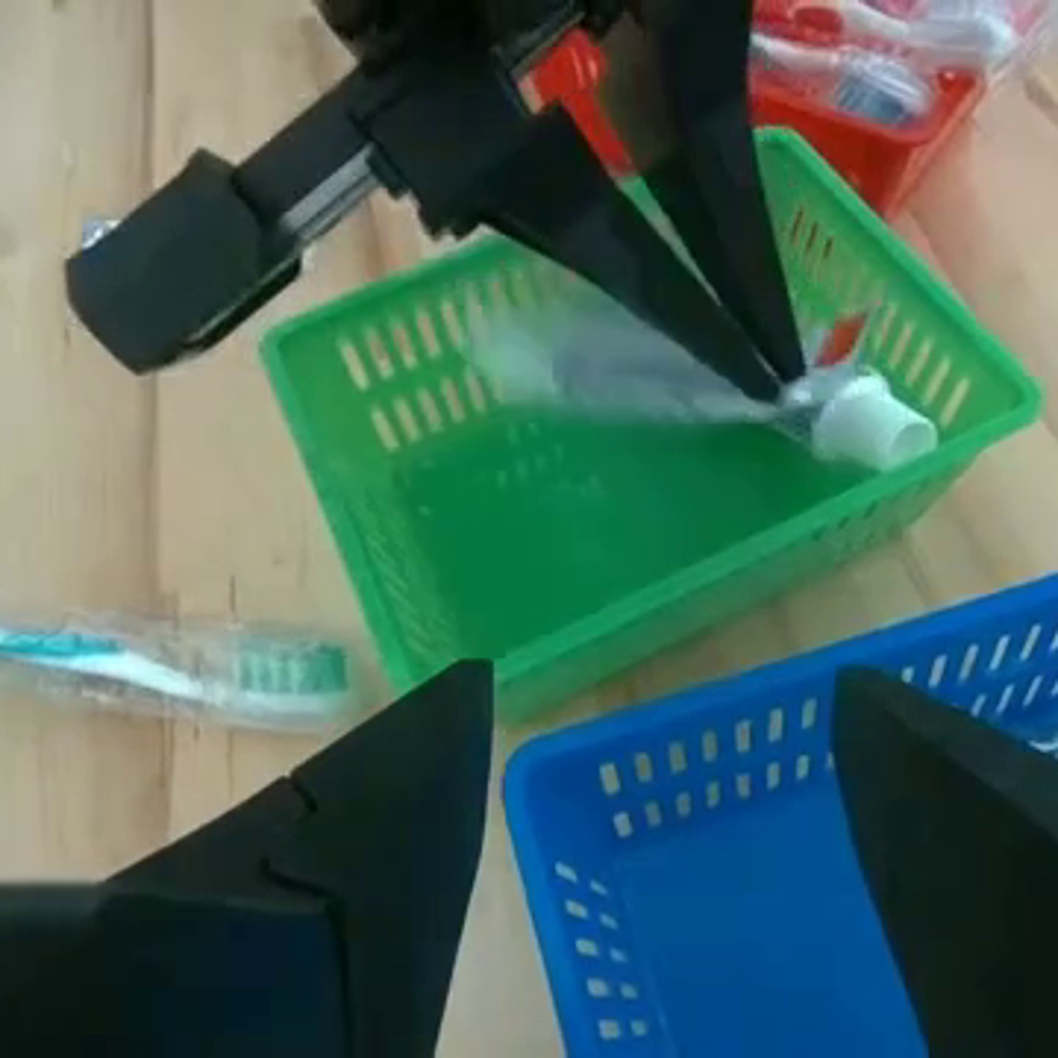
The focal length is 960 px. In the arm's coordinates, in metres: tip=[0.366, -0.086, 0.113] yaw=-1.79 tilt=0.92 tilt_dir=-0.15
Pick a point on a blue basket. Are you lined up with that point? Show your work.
Blue basket: at (792, 853)
Going straight down, the gripper lands at: (693, 902)
Error right in the picture ≈ 0.022 m
Error up in the picture ≈ 0.010 m
Picture right, in the arm's axes = (cos(yaw), sin(yaw)) = (cos(-1.79), sin(-1.79)) = (-0.217, -0.976)
Picture up, in the arm's axes = (-sin(yaw), cos(yaw)) = (0.976, -0.217)
Move = error right × picture right + error up × picture up = 0.022 × (-0.217, -0.976) + 0.010 × (0.976, -0.217) = (0.005, -0.024) m
Goal = tip + move = (0.366, -0.086) + (0.005, -0.024) = (0.371, -0.110) m
Distance to move = √(0.005² + (-0.024)²) = 0.025 m
Lined up (within 0.02 m)? 0.025 ≥ 0.02, so no
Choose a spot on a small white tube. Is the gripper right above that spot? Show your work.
Small white tube: at (671, 389)
Going straight down, the gripper lands at: (693, 902)
Error right in the picture ≈ 0.001 m
Error up in the picture ≈ 0.098 m
Picture right, in the arm's axes = (cos(yaw), sin(yaw)) = (cos(-1.79), sin(-1.79)) = (-0.217, -0.976)
Picture up, in the arm's axes = (-sin(yaw), cos(yaw)) = (0.976, -0.217)
Move = error right × picture right + error up × picture up = 0.001 × (-0.217, -0.976) + 0.098 × (0.976, -0.217) = (0.095, -0.022) m
Goal = tip + move = (0.366, -0.086) + (0.095, -0.022) = (0.461, -0.108) m
Distance to move = √(0.095² + (-0.022)²) = 0.098 m
Lined up (within 0.02 m)? 0.098 ≥ 0.02, so no
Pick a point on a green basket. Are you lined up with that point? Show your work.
Green basket: at (539, 504)
Going straight down, the gripper lands at: (693, 902)
Error right in the picture ≈ -0.037 m
Error up in the picture ≈ 0.106 m
Picture right, in the arm's axes = (cos(yaw), sin(yaw)) = (cos(-1.79), sin(-1.79)) = (-0.217, -0.976)
Picture up, in the arm's axes = (-sin(yaw), cos(yaw)) = (0.976, -0.217)
Move = error right × picture right + error up × picture up = -0.037 × (-0.217, -0.976) + 0.106 × (0.976, -0.217) = (0.111, 0.013) m
Goal = tip + move = (0.366, -0.086) + (0.111, 0.013) = (0.477, -0.073) m
Distance to move = √(0.111² + 0.013²) = 0.112 m
Lined up (within 0.02 m)? 0.112 ≥ 0.02, so no
